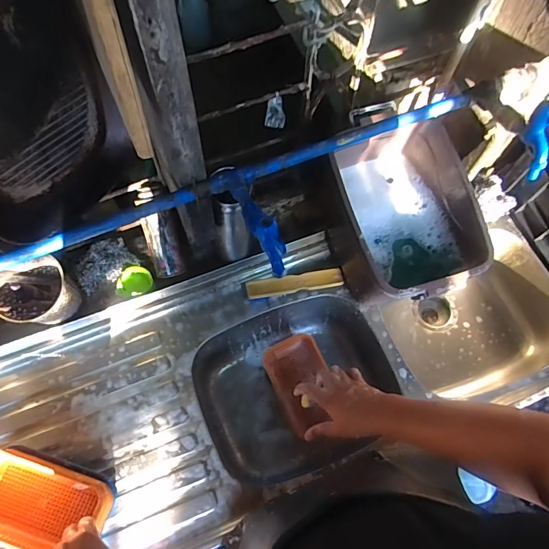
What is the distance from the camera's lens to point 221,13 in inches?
82.05

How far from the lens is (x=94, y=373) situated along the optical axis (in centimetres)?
78.7

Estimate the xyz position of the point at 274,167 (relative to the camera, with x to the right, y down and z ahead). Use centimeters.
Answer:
(-0.1, -15.8, 65.4)

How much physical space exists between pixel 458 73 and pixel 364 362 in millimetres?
635

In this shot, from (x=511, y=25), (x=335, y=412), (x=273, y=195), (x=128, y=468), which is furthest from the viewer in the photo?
(x=273, y=195)

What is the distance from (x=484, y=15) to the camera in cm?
82.7

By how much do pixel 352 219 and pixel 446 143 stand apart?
0.240 m

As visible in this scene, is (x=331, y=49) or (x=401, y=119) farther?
(x=331, y=49)

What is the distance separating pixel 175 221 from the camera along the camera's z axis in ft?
2.780

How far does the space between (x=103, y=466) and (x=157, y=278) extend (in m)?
0.391

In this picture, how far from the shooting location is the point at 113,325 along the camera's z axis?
83.9 centimetres

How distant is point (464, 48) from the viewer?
870 millimetres

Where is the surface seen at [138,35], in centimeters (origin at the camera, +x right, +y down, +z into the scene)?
(-13.2, -22.7, 42.9)

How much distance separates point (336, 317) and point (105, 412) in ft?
1.762

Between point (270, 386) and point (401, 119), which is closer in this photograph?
point (401, 119)

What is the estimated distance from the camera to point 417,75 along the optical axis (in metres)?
0.945

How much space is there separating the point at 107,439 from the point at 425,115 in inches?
31.76

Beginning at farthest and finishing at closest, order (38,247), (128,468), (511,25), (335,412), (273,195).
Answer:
1. (273,195)
2. (511,25)
3. (128,468)
4. (335,412)
5. (38,247)

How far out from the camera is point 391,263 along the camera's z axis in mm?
794

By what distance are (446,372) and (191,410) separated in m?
0.604

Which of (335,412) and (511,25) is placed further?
(511,25)

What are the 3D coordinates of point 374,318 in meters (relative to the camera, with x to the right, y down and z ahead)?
(0.213, 0.100, 0.861)

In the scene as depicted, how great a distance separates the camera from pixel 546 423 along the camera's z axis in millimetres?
390
